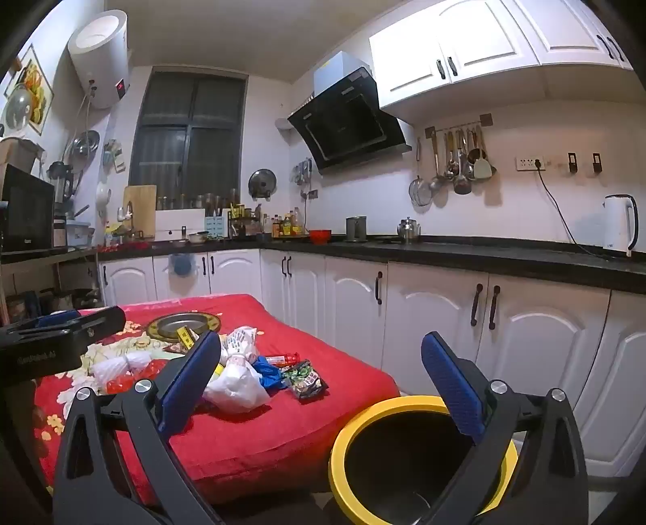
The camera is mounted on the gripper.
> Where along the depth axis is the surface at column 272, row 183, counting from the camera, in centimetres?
Around 240.8 centimetres.
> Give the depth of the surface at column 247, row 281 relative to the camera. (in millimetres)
Around 1829 millimetres.
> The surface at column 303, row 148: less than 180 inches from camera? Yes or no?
Yes.
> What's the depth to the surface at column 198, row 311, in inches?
Around 25.5 inches.
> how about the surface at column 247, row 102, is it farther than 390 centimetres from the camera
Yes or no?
No.
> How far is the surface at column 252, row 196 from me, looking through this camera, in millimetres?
Around 2362 millimetres.
